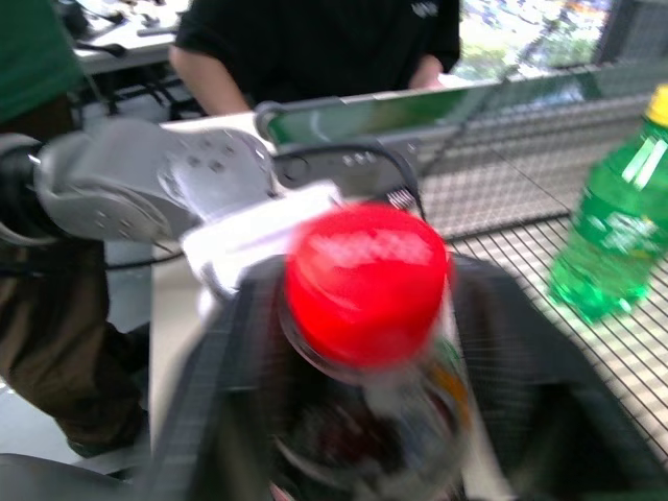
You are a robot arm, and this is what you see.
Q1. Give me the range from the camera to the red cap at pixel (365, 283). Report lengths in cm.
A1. 6.8 cm from the camera.

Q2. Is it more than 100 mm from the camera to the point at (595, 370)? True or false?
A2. false

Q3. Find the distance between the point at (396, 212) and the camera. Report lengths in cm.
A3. Estimated at 7.5 cm.

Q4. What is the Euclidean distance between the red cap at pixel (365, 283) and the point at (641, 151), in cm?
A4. Around 24.9 cm.

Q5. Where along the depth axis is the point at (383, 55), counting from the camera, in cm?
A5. It's roughly 83.5 cm from the lens.

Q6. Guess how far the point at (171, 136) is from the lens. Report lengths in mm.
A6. The point at (171, 136) sits about 210 mm away.

